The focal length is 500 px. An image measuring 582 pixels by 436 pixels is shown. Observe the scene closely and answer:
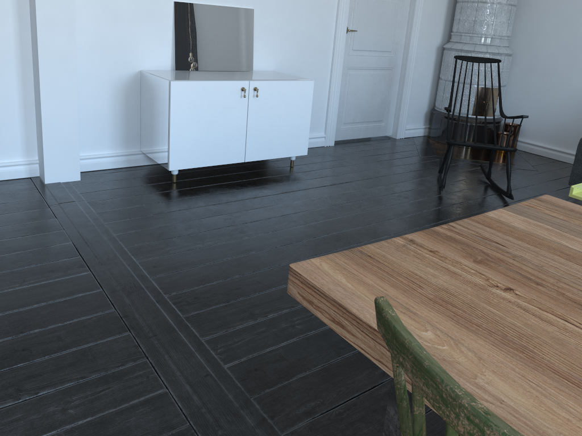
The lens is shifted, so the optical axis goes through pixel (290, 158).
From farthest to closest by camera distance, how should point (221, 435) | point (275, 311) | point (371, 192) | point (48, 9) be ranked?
point (371, 192) > point (48, 9) > point (275, 311) > point (221, 435)

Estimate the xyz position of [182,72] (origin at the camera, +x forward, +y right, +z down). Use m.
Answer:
(7.61, -1.65, -1.31)

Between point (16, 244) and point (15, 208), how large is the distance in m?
0.51

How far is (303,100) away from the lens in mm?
3946

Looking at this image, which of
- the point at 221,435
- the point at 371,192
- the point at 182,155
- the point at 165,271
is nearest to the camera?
the point at 221,435

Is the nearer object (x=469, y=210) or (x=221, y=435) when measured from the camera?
(x=221, y=435)

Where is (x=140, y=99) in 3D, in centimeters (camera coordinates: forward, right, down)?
(373, -112, -44)

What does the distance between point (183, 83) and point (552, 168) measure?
364 cm

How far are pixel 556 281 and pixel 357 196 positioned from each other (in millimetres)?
2573

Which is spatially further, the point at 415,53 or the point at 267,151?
the point at 415,53

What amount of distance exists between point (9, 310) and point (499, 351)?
1.87m

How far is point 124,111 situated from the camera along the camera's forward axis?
3696 millimetres

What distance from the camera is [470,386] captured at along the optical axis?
692 mm

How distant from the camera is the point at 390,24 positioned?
514cm

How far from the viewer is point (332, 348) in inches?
74.5

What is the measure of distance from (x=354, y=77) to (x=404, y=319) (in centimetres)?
436

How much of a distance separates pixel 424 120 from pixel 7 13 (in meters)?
4.29

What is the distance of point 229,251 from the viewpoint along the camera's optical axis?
2601 mm

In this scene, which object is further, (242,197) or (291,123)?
(291,123)

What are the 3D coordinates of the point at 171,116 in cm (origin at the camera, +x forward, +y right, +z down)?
(332, -79, -28)

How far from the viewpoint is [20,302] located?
201 cm

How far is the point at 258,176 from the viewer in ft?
12.7

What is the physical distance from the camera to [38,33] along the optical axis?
10.0 ft
